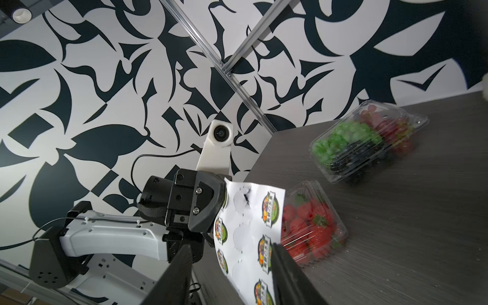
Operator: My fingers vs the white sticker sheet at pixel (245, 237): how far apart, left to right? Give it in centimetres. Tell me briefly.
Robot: I'd say 0.6 cm to the right.
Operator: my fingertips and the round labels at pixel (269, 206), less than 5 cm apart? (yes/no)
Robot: yes
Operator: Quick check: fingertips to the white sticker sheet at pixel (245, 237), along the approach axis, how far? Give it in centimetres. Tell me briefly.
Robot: 1.7 cm or so.
